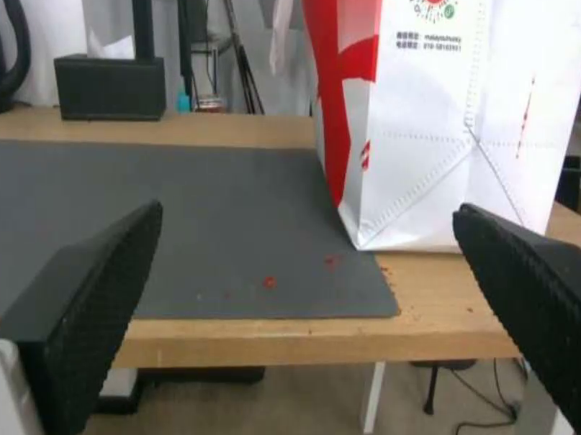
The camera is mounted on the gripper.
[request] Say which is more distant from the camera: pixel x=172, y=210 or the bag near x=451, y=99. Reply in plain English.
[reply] Pixel x=172, y=210.
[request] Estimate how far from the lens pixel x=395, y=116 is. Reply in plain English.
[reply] The depth is 32.2 cm.
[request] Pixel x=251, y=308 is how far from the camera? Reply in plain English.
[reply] 28.1 cm, roughly.
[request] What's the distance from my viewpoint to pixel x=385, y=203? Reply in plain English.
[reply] That's 34.4 cm.
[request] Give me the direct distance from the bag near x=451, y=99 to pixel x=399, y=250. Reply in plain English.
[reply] Approximately 12.1 cm.
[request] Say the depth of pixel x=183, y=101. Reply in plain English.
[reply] Approximately 118.4 cm.
